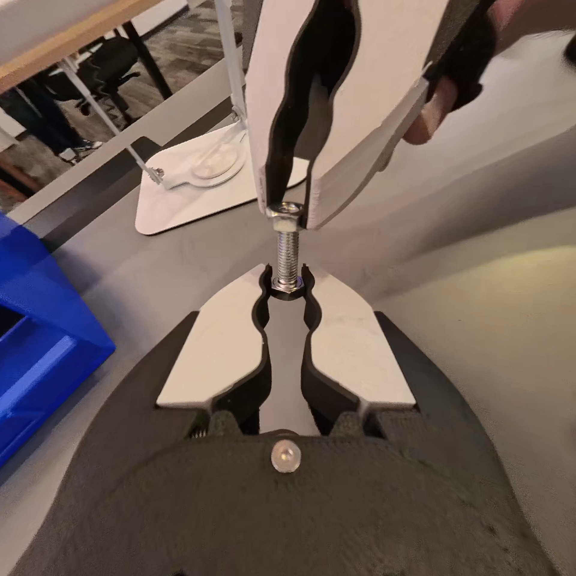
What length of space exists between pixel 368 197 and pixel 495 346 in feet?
0.527

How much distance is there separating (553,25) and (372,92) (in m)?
0.151

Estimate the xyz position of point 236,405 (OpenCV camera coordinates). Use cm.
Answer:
(-1.4, 3.3, 6.8)

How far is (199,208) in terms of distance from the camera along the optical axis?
285 millimetres

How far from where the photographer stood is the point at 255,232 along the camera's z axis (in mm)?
252

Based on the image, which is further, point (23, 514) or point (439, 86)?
point (23, 514)

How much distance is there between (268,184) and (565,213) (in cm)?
23.8

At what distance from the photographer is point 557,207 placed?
189 mm

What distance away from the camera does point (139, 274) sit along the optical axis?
0.866 ft

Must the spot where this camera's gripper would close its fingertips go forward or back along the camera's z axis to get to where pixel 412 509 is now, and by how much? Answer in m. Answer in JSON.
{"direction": "back", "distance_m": 0.100}

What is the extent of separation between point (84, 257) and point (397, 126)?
1.195ft

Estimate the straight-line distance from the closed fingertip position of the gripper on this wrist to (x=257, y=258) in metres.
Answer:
0.100

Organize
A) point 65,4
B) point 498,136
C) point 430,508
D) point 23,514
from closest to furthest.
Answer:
1. point 430,508
2. point 65,4
3. point 23,514
4. point 498,136

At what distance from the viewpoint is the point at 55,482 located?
184 millimetres

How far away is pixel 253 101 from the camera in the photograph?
97 millimetres

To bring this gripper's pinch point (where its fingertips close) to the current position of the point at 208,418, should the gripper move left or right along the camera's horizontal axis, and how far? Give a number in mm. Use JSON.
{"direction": "left", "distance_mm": 20}

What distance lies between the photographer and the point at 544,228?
7.25 inches

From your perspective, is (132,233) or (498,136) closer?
(498,136)

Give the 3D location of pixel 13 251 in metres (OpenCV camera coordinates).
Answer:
(-0.251, -0.033, 0.221)

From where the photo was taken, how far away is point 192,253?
0.854ft

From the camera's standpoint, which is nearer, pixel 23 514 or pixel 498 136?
pixel 23 514

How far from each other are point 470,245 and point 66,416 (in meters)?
0.365

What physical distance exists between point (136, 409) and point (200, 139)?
1.294 feet

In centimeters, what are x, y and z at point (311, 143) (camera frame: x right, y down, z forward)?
(1.2, -7.5, 12.6)

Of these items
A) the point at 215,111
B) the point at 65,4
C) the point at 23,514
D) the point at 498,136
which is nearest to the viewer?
the point at 65,4

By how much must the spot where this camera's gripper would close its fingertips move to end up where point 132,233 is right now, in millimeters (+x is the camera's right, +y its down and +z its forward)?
(-193, -56, 157)

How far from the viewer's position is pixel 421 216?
21.4 centimetres
